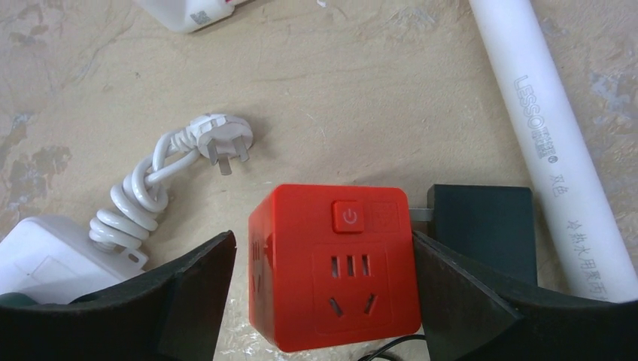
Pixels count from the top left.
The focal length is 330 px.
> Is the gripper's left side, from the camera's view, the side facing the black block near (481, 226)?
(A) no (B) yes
(A) no
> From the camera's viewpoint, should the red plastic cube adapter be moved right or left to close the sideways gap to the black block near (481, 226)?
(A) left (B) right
(B) right
